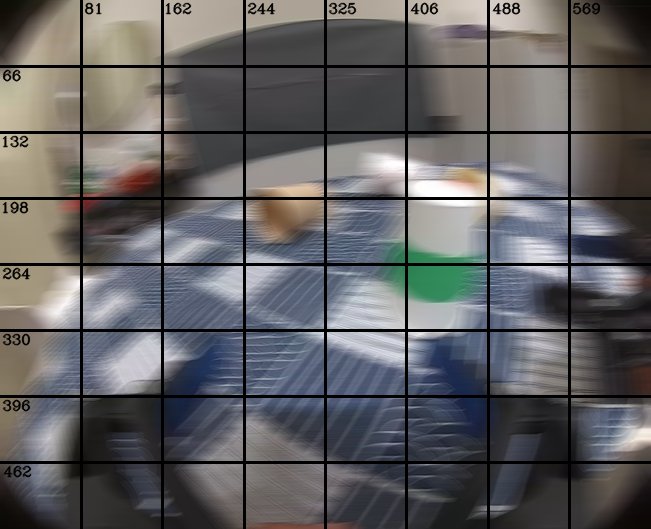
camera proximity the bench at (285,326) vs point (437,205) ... point (437,205)
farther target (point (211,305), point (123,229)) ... point (123,229)
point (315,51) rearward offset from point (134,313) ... 20.5 inches
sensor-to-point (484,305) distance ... 6.8 inches
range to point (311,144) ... 37.9 inches
